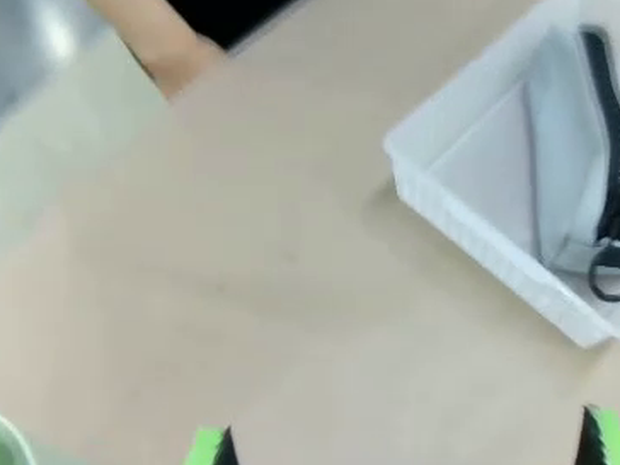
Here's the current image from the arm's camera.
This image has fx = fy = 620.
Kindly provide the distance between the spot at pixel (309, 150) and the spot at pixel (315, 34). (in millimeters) 134 millimeters
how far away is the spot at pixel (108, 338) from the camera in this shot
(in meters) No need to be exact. 0.47 meters
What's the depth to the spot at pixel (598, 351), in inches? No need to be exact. 17 inches
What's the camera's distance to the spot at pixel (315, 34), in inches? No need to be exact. 23 inches
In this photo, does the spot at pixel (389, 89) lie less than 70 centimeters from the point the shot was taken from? yes
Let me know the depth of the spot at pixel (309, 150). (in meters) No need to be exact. 0.52 meters
